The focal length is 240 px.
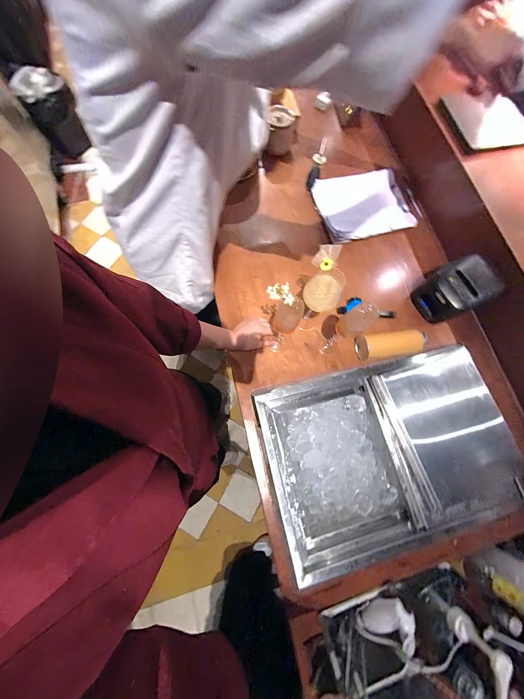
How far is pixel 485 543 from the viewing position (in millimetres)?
582

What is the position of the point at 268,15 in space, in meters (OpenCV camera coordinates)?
(0.005, -0.261, 0.184)

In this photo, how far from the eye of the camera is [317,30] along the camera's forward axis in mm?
182

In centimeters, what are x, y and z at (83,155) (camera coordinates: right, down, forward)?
(-129.5, -141.2, 171.3)

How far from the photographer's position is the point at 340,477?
682mm

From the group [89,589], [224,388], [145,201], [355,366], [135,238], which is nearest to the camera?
[89,589]

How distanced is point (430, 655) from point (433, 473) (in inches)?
16.38

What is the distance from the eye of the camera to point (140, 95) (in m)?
0.29

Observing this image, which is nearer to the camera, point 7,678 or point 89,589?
point 7,678

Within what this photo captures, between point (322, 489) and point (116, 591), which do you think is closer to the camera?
point (116, 591)

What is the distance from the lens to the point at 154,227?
1.658 feet

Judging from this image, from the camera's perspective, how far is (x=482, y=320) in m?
0.70

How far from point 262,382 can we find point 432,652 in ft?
2.50

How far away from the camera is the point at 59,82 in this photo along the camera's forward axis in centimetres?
146.4

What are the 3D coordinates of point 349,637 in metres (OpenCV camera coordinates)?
(0.202, 0.664, 0.543)

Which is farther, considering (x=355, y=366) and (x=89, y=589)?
(x=355, y=366)

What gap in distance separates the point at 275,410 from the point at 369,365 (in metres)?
0.29

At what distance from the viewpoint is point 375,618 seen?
20.07 inches

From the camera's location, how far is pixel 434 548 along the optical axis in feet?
1.85

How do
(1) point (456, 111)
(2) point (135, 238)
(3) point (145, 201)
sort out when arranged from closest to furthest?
(3) point (145, 201) < (2) point (135, 238) < (1) point (456, 111)

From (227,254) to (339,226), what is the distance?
0.37 m

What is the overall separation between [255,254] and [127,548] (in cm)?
72.5

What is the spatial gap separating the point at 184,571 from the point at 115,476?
1.41 meters
